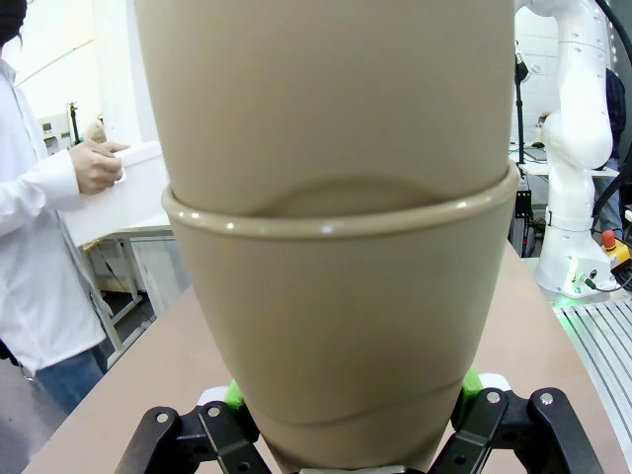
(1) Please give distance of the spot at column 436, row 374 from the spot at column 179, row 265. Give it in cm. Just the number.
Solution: 215.0
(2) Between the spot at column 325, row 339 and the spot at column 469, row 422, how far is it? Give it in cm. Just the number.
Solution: 5.2
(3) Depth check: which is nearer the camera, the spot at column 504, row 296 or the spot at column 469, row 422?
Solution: spot at column 469, row 422
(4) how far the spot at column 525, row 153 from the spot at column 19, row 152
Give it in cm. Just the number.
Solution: 239.6
